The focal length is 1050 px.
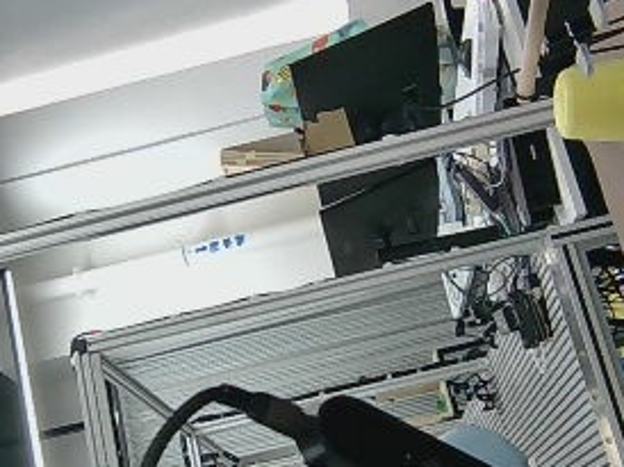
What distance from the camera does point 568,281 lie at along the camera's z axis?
1.931 metres

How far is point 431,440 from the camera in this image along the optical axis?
0.370m

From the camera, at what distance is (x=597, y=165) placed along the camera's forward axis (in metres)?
1.415

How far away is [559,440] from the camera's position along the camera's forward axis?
2240 mm
